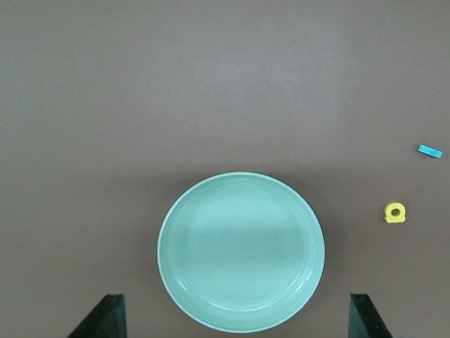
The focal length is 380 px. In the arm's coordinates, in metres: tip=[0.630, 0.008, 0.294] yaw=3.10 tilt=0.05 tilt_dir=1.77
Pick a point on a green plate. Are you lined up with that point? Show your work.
Green plate: pixel (241, 248)
Going straight down, the gripper lands at: (250, 179)
Offset right in the image ~ -0.013 m
Offset up in the image ~ -0.089 m
Image right, in the arm's axes = (cos(yaw), sin(yaw)) = (cos(3.10), sin(3.10)) = (-0.999, 0.042)
Image up, in the arm's axes = (-sin(yaw), cos(yaw)) = (-0.042, -0.999)
Move = offset right * image right + offset up * image up = -0.013 * (-0.999, 0.042) + (-0.089) * (-0.042, -0.999) = (0.017, 0.088) m
Goal = tip + move = (0.630, 0.008) + (0.017, 0.088) = (0.647, 0.096) m
Length of the move = sqrt(0.017**2 + 0.088**2) = 0.090 m
Lined up (within 0.02 m)? 0.090 >= 0.02, so no
